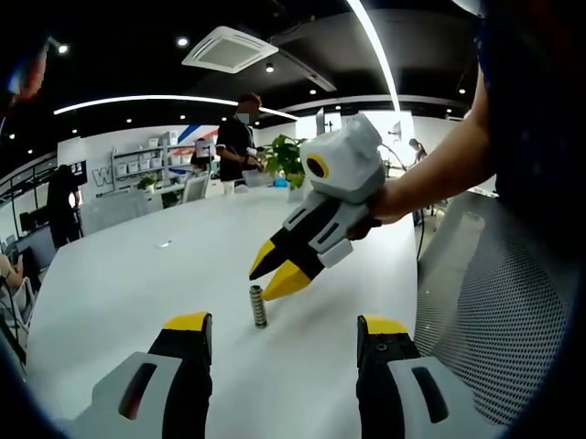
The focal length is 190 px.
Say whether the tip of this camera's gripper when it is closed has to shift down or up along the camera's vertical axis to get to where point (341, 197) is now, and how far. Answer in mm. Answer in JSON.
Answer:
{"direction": "up", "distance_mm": 88}

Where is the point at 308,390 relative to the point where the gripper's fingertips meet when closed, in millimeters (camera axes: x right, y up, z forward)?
(13, -90, 11)

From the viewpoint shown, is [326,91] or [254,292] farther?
[326,91]

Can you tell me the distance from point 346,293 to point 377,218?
0.124m

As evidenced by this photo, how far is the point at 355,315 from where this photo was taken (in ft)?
0.710

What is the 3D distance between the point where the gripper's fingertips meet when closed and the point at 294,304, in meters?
0.145

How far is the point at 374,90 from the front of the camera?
12.321 ft

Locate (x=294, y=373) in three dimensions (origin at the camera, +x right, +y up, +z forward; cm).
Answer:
(0.5, -14.2, 14.6)

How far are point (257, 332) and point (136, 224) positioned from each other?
905 millimetres

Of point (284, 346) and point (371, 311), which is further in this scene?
point (371, 311)

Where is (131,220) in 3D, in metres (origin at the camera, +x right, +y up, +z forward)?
(-0.896, 0.028, 0.826)

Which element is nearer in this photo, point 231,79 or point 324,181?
point 324,181

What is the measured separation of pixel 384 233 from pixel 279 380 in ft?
1.440

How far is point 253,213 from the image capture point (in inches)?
29.79

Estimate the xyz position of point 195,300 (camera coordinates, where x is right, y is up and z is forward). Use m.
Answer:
(-0.145, -0.115, 0.257)

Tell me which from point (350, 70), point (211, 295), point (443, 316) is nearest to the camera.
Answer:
point (443, 316)

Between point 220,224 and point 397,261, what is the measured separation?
54.7 centimetres

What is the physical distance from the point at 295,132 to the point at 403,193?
6.367 m

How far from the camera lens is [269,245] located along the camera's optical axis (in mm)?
219

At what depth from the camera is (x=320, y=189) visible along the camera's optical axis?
222mm

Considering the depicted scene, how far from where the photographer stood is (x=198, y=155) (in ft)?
11.974

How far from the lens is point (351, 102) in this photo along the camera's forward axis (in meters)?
4.531

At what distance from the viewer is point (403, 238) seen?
430mm

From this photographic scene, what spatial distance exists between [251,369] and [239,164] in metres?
1.700

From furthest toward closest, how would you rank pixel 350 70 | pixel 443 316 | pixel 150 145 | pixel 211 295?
pixel 150 145
pixel 350 70
pixel 211 295
pixel 443 316

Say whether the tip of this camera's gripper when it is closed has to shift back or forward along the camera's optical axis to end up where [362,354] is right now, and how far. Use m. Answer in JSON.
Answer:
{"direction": "back", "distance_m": 0.036}

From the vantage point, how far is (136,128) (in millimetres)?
3541
